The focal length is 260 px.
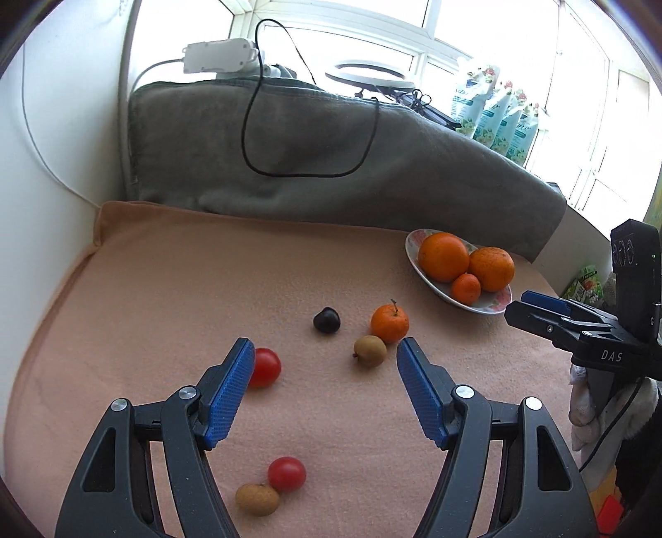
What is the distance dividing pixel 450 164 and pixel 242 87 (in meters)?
0.295

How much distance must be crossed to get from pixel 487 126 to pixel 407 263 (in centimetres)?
43.4

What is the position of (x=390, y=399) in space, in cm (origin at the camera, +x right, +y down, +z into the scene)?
(5.3, 10.3, 18.9)

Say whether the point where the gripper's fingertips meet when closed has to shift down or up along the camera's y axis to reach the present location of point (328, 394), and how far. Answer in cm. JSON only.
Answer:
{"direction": "down", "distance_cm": 5.9}

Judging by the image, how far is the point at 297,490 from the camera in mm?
121

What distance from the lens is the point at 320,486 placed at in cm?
12.6

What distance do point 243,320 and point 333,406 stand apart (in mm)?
110

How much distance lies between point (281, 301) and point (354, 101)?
259 millimetres

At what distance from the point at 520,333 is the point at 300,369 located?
305 millimetres

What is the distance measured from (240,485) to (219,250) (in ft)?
0.818

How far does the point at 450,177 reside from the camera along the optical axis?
0.319m

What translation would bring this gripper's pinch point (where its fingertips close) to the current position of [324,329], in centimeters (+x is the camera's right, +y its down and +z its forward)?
(-0.2, 1.4, 9.7)

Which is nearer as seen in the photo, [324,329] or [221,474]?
[221,474]

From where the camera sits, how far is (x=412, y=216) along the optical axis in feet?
1.183

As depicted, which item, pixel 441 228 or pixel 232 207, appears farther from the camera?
pixel 441 228

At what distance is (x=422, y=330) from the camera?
255mm

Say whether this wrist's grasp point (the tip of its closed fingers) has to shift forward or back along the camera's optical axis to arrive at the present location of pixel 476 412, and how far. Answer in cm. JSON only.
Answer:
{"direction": "back", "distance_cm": 7.1}

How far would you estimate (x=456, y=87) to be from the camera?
41.8 centimetres

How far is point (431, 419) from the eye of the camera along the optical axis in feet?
0.223

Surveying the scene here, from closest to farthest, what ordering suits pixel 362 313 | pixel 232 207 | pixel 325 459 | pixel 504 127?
pixel 325 459 → pixel 362 313 → pixel 232 207 → pixel 504 127

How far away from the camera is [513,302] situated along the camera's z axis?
0.476ft

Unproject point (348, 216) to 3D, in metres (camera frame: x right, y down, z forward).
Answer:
(0.030, -0.081, 0.344)

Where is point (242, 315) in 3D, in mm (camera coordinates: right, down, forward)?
(-78, 38, 226)

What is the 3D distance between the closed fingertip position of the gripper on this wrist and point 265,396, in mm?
85

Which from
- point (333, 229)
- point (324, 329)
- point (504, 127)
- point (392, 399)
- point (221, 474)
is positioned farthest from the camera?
point (504, 127)

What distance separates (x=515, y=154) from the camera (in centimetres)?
46.7
